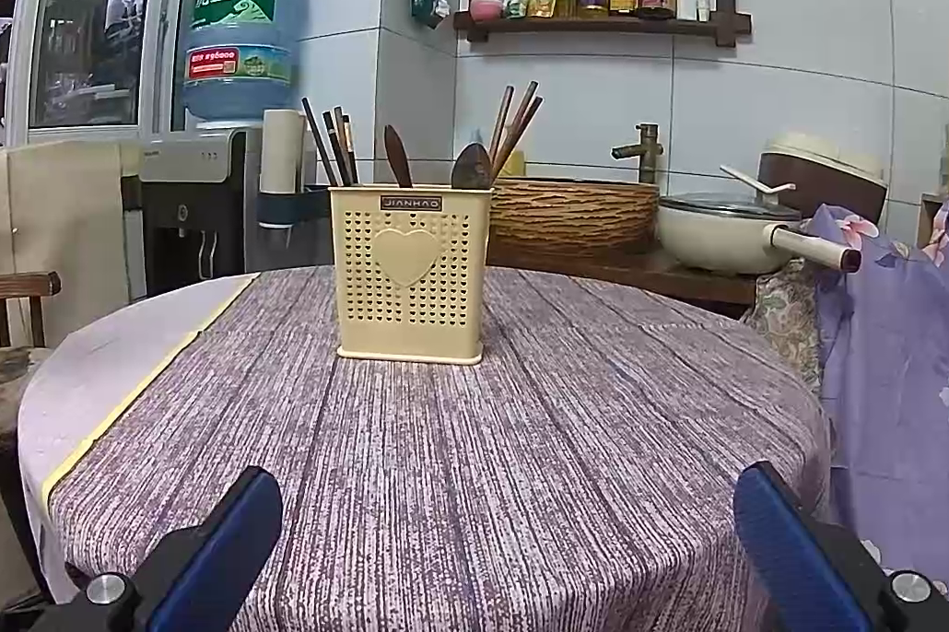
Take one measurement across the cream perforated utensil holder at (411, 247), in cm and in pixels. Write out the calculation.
True size ≈ 13.2 cm
Opposite edges: (335, 268), (483, 277)
Apparent size = √((483 - 335)² + (277 - 268)²) = 148 px
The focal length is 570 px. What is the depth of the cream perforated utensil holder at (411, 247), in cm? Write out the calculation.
Depth = focal length × true size / apparent size = 570 × 13.2 / 148 = 50.8 cm
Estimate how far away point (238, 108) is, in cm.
105.8
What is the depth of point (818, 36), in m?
1.17
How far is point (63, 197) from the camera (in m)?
0.90
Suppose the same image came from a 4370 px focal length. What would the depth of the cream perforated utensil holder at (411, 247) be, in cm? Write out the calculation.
Depth = focal length × true size / apparent size = 4370 × 13.2 / 148 = 389.8 cm
